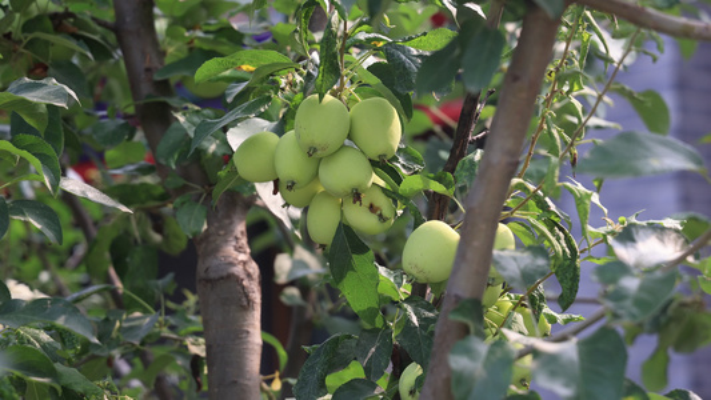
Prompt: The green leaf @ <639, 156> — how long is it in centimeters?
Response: About 7.6 cm

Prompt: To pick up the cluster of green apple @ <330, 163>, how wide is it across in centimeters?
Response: About 12.7 cm

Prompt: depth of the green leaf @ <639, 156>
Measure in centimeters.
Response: About 81.7 cm

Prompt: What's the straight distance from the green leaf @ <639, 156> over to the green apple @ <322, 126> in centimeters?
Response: About 28.2 cm

